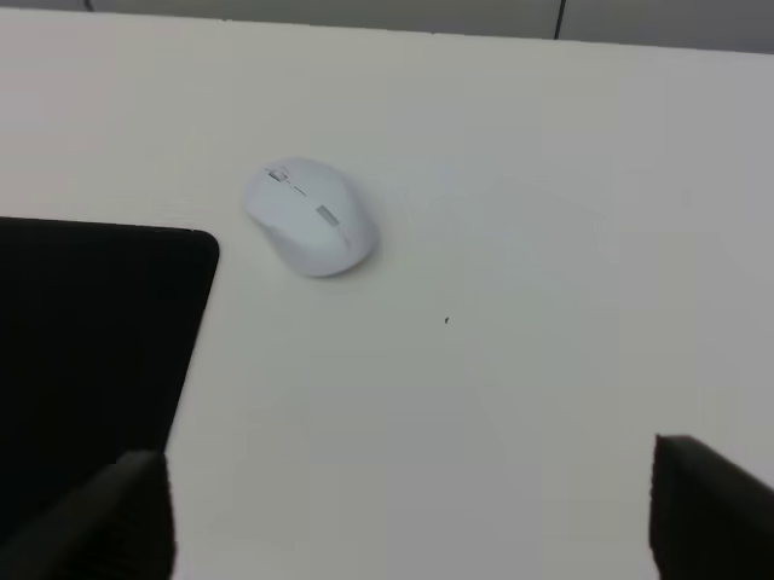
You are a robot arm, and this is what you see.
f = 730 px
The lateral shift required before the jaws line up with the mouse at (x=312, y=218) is 0.047 m to the left.
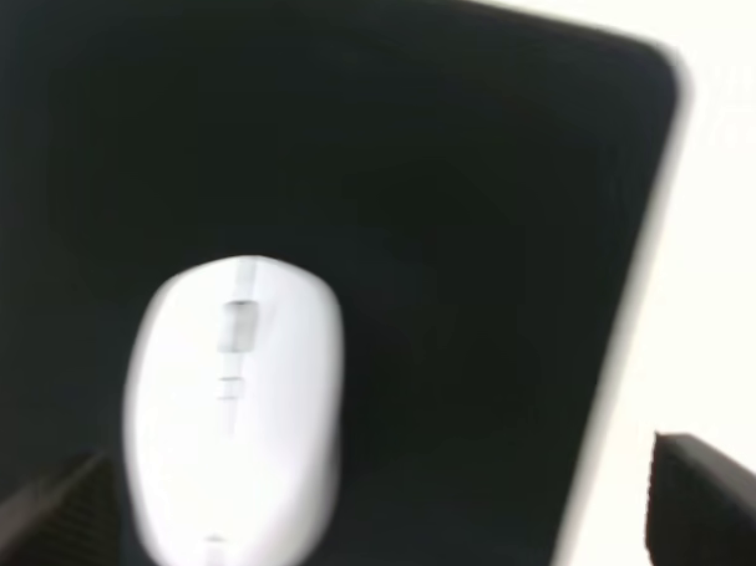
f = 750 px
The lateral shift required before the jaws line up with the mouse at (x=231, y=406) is 0.041 m to the left.
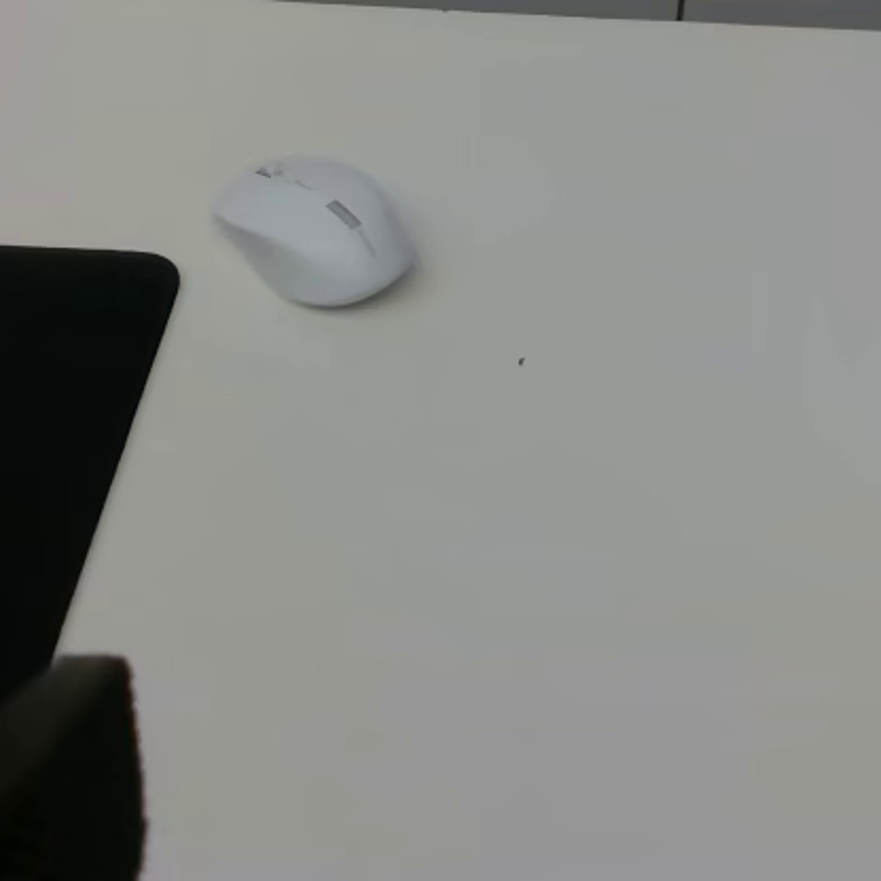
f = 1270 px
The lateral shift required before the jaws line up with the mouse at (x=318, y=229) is 0.067 m to the left.
